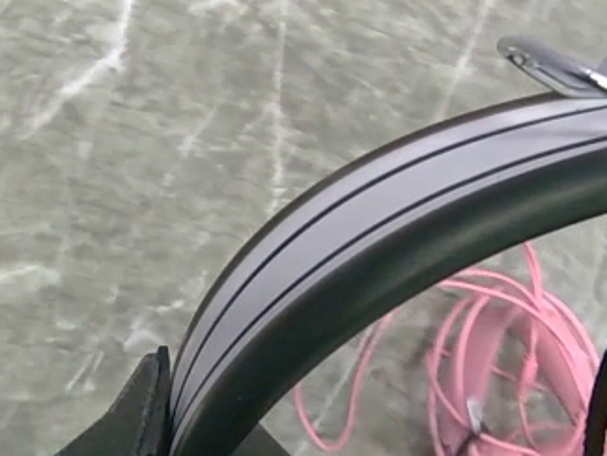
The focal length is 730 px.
Q1. Tell me the distance between the point at 348,199 and the point at 488,324. In mm, please. Format: JSON
A1. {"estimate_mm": 514}

Q2. Tell me the distance between the point at 415,404 and the point at 572,208. In mm, please. Format: JSON
A2. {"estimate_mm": 481}

Q3. Tell me the distance between the point at 234,406 and the point at 144,225. In mm, please. Format: JSON
A3. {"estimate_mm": 354}

Q4. I want to know how far the point at 488,324 is from the camera. In mm, please. Format: JSON
A4. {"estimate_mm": 580}

